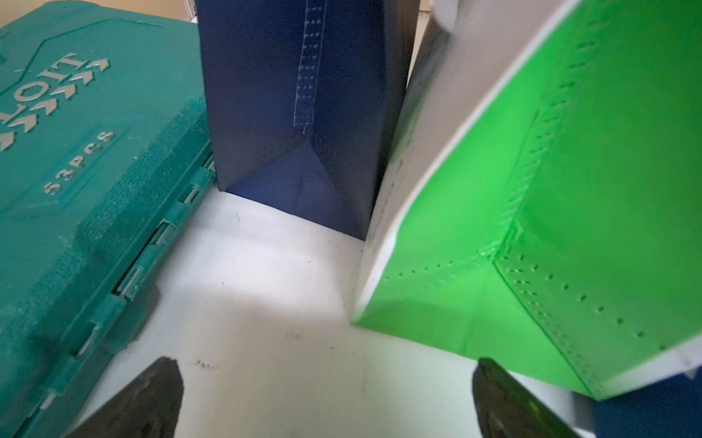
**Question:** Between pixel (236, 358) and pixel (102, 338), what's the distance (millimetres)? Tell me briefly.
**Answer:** About 56mm, straight-line.

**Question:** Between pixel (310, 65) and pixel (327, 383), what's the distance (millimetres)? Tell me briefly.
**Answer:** About 132mm, straight-line.

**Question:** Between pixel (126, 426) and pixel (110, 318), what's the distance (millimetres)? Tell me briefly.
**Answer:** About 65mm, straight-line.

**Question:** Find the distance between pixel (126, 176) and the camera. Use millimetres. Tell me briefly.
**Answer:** The depth is 124mm.

